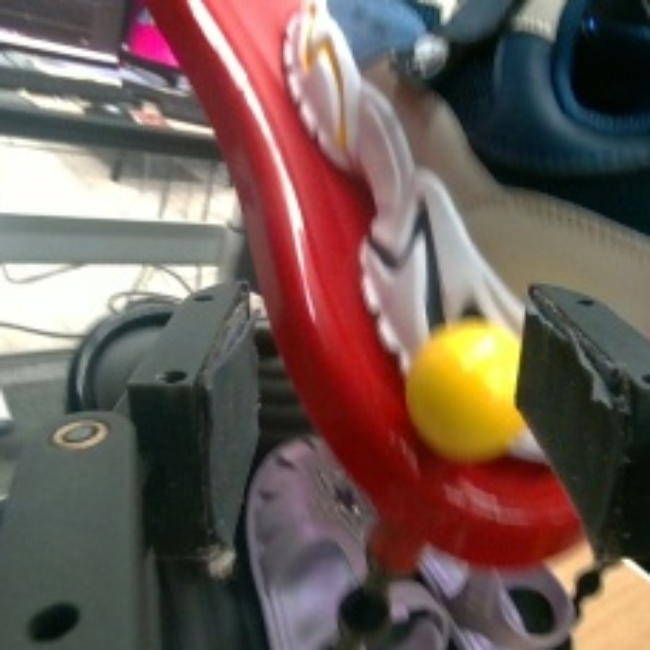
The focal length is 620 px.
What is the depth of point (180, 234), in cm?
189.9
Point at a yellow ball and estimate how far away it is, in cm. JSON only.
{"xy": [464, 390], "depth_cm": 14.0}
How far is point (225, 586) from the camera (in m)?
0.312
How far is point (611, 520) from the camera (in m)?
0.080
